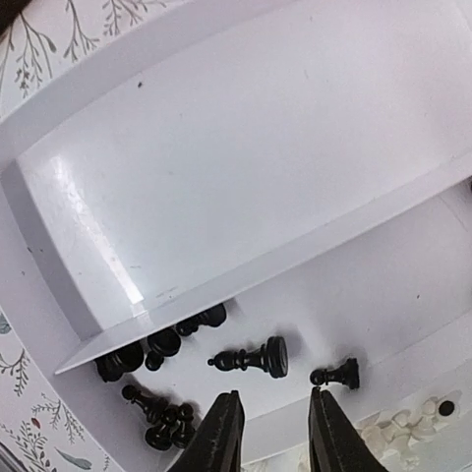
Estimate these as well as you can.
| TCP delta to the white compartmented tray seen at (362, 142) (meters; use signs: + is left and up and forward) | (-0.040, +0.064, +0.081) |
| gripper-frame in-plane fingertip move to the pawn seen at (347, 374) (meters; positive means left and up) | (-0.037, -0.037) |
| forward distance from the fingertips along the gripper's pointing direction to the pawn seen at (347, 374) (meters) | 0.043 |
